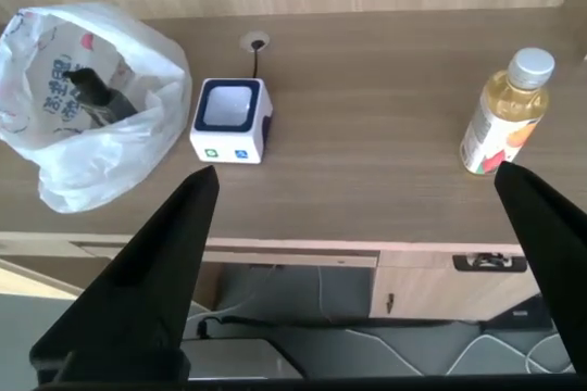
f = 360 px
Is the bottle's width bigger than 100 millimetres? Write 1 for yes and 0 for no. 0
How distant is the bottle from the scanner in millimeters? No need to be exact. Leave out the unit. 347
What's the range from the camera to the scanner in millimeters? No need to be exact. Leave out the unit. 501
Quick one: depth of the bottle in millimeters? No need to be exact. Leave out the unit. 392
